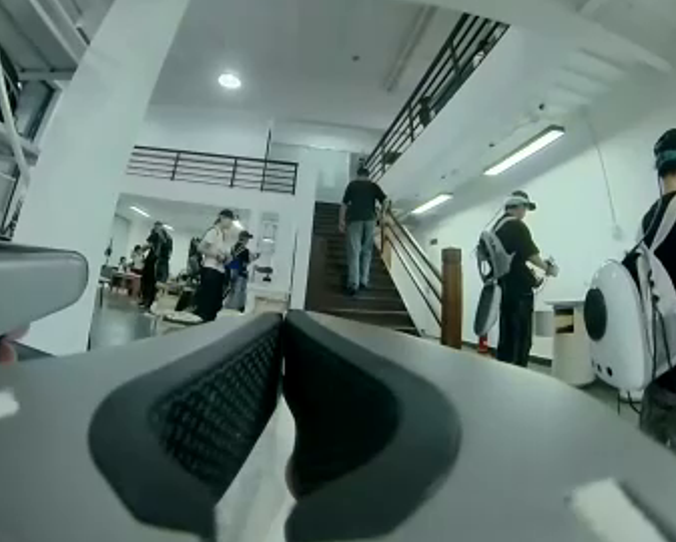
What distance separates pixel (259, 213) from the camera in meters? Approximately 6.12 metres.
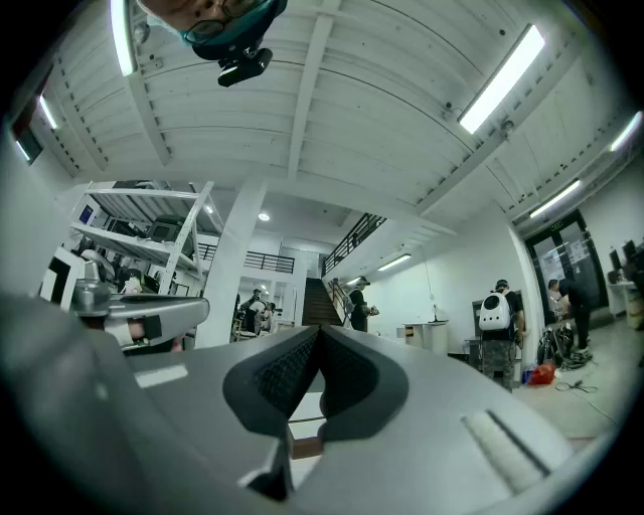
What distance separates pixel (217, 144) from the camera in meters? Approximately 1.35 metres.
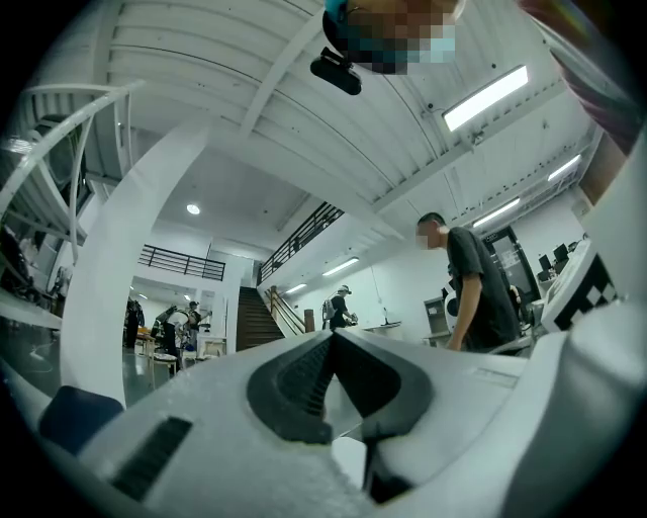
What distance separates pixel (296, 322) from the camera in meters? Approximately 3.30 metres.
